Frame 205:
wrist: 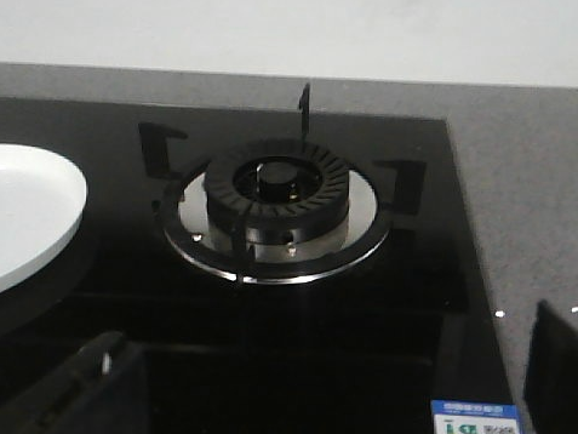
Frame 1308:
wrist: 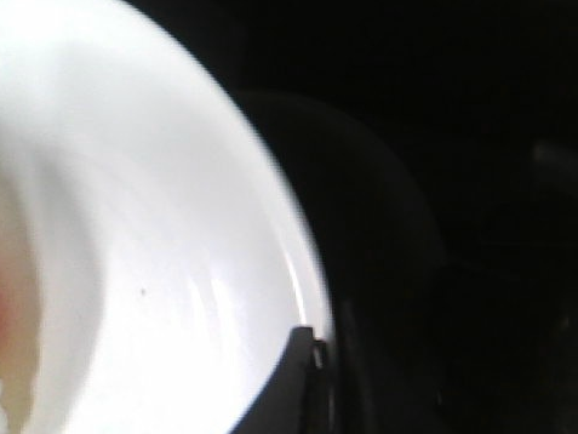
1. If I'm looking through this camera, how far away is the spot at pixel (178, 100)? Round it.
14 centimetres
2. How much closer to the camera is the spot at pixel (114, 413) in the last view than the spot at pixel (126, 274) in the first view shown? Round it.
26 centimetres
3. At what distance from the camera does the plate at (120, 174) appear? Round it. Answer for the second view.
15 centimetres
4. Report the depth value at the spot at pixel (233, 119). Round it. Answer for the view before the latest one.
60 centimetres
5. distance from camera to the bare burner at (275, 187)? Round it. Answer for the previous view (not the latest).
44 centimetres
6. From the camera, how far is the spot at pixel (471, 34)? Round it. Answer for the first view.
65 centimetres
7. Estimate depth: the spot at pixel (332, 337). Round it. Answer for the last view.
11 centimetres
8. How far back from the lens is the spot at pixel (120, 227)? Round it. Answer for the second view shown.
15 centimetres
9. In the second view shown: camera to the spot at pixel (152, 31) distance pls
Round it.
13 centimetres
